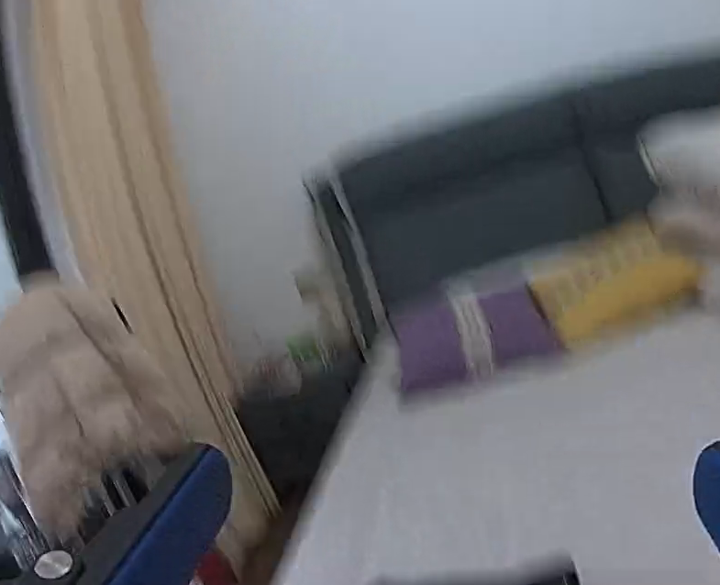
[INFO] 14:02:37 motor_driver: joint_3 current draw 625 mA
What's the camera's distance to the point at (160, 429)?
1.64 m.
whats closer to the camera the point at (44, 254) or the point at (170, 336)
The point at (44, 254).
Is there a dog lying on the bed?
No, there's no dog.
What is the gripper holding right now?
The gripper doesn't appear to be holding anything.
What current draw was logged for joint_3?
The log gives a current draw of 625 mA for joint_3.
Is the point at (374, 73) in front of the spot at (75, 379), as seen from the camera?
No.
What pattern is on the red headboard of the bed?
The headboard is dark grey, not red.
